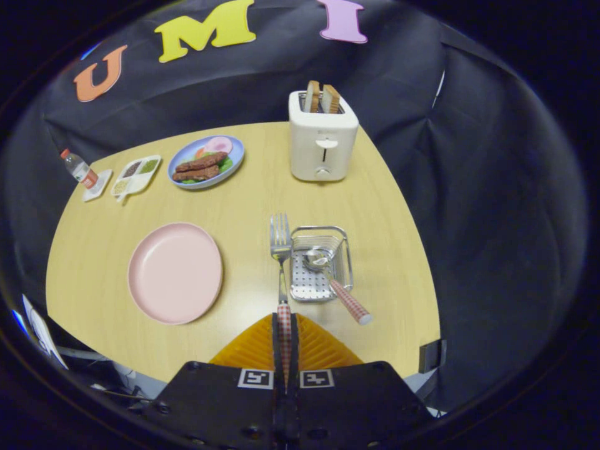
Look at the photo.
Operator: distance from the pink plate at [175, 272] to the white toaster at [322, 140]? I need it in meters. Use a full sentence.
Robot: Measured in 3D, the distance from the pink plate at [175, 272] to the white toaster at [322, 140] is 0.381 meters.
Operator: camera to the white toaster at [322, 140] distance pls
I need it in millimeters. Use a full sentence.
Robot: The camera is separated from the white toaster at [322, 140] by 323 millimeters.
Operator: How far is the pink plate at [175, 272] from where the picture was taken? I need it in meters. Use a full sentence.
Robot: The pink plate at [175, 272] appears at a camera distance of 0.310 meters.
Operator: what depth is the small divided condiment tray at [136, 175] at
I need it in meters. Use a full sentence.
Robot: Measured from the camera, the small divided condiment tray at [136, 175] is 0.426 meters away.
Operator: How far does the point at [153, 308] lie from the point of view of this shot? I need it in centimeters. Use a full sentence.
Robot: The estimated depth of the point at [153, 308] from the camera is 26.0 centimeters.
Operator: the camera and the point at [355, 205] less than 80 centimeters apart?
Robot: Yes.
